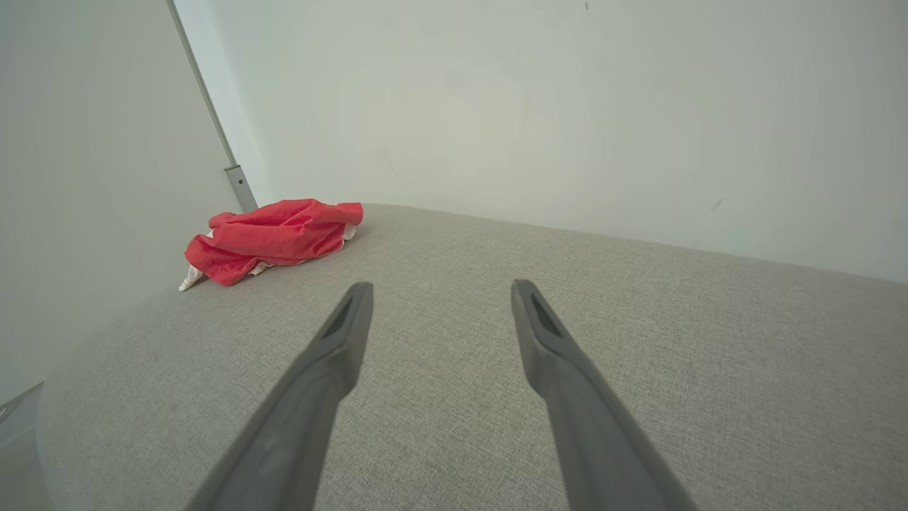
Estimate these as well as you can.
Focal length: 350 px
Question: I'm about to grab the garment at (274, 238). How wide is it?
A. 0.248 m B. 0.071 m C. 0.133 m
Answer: B. 0.071 m

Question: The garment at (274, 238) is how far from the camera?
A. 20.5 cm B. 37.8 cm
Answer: B. 37.8 cm

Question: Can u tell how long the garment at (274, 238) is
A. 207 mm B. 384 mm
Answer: A. 207 mm

